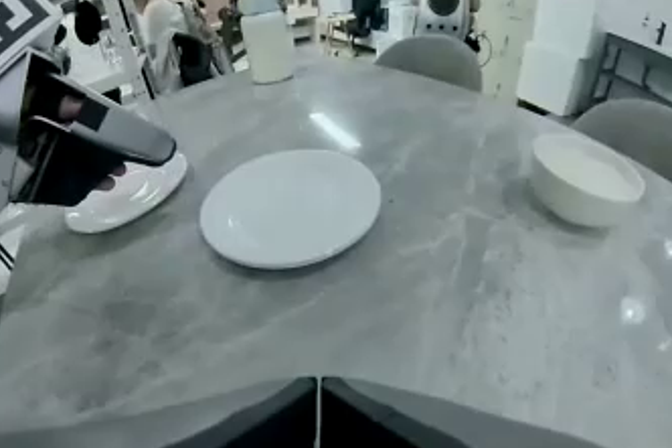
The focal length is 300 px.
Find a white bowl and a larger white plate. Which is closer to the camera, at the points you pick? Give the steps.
White bowl: pixel (585, 177), depth ≈ 19.5 cm
Larger white plate: pixel (288, 209), depth ≈ 26.1 cm
Depths: 19.5 < 26.1
Answer: white bowl
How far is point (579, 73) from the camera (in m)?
1.79
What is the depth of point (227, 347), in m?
0.18
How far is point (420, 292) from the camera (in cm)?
19.5
